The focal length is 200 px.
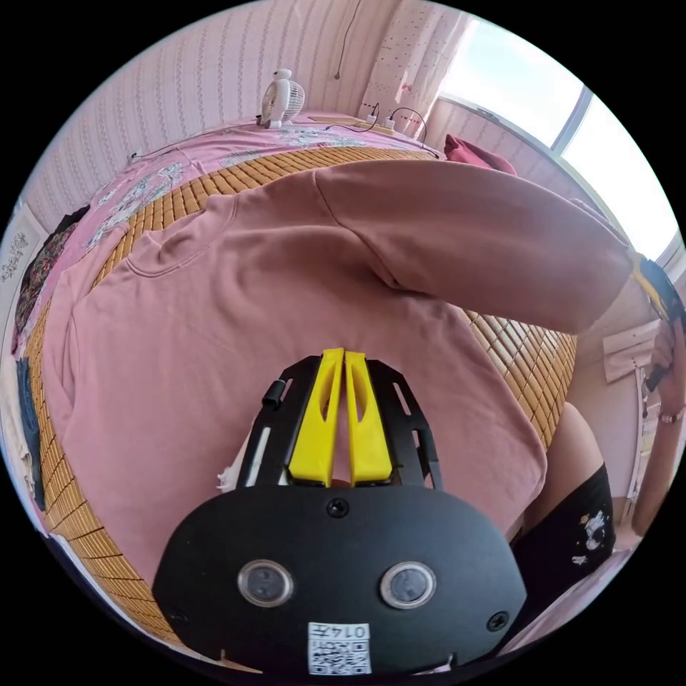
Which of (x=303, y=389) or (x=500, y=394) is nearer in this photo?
(x=303, y=389)

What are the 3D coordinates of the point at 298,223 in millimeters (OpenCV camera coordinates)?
(-61, -163, 227)

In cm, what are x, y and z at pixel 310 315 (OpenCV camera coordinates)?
(-3.3, -3.2, 18.5)

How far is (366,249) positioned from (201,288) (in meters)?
0.19

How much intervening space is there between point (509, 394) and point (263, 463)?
9.63 inches

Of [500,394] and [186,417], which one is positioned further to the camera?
[500,394]

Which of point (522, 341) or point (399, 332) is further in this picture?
point (522, 341)

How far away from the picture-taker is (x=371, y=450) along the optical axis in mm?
67

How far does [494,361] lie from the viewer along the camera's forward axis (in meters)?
0.21

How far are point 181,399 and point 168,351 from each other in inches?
2.12

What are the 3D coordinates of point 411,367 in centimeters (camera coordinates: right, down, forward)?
(6.1, 1.7, 17.9)

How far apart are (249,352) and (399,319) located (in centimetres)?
14.5

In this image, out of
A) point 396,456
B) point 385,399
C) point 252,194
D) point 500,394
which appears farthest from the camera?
point 252,194

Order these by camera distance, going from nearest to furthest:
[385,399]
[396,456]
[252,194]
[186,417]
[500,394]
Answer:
1. [396,456]
2. [385,399]
3. [186,417]
4. [500,394]
5. [252,194]

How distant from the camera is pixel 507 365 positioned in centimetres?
21.2

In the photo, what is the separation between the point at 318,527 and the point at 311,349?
0.14 m

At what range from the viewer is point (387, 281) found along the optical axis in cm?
20.4

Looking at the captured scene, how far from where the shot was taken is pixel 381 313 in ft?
0.64

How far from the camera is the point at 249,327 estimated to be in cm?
17.4

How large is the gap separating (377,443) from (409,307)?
161mm

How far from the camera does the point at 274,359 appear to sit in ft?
0.54

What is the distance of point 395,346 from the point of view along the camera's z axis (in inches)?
7.25

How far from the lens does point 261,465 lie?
6.0 cm
